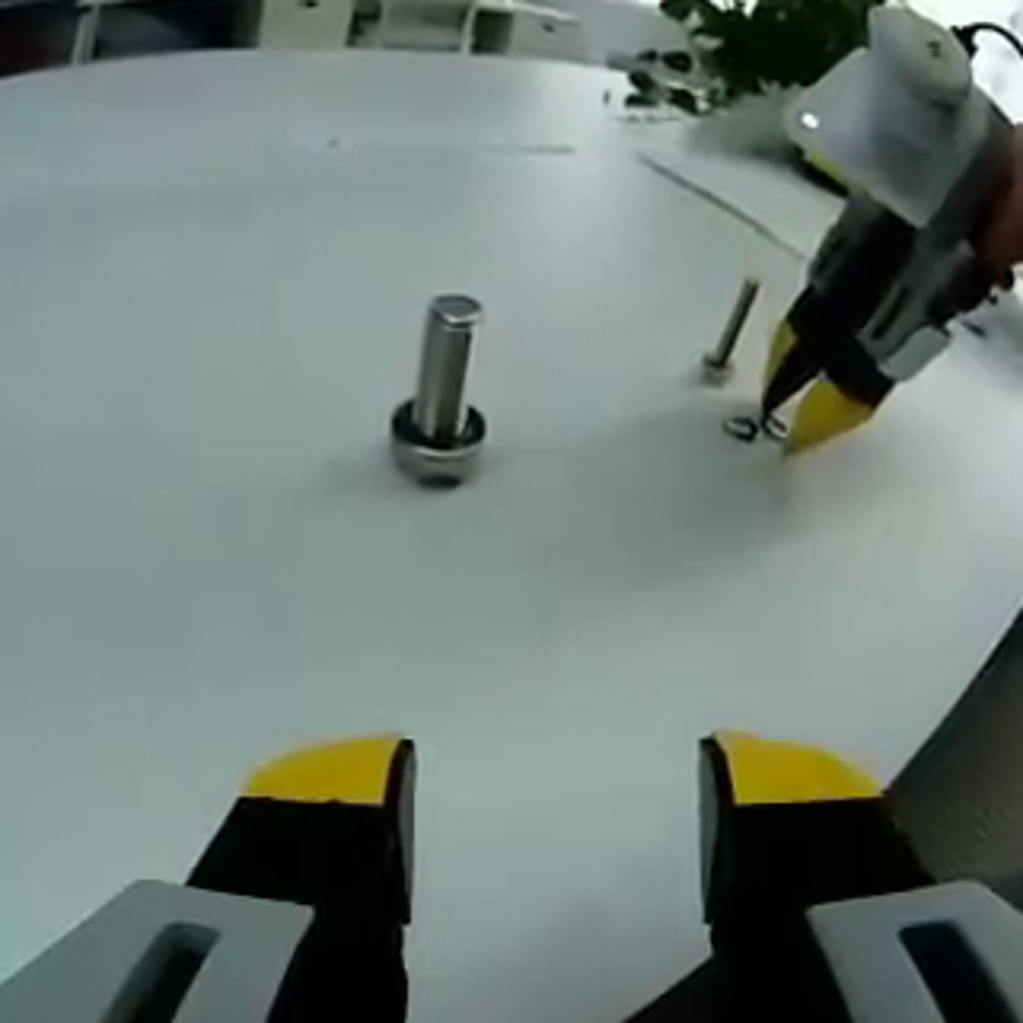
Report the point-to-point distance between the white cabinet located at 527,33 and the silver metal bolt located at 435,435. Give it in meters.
2.862 m or so.
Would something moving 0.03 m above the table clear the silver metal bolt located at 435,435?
No
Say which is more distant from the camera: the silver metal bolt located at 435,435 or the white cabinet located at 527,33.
It's the white cabinet.
